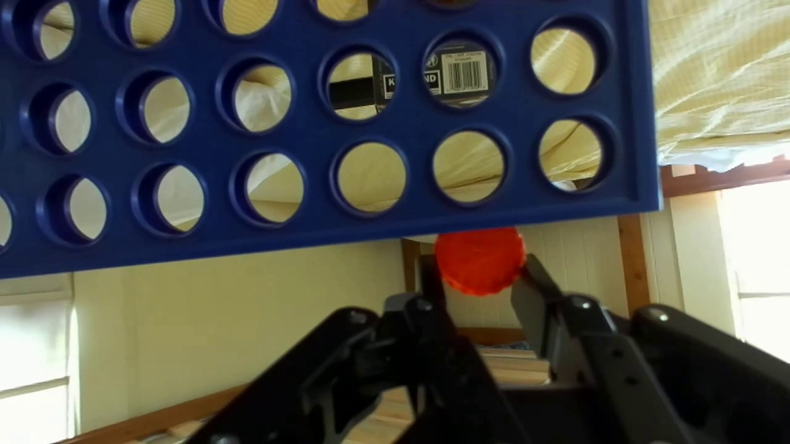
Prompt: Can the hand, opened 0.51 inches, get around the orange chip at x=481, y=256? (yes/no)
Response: no

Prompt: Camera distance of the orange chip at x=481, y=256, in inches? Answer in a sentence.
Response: The camera depth at the orange chip at x=481, y=256 is 6.0 inches.

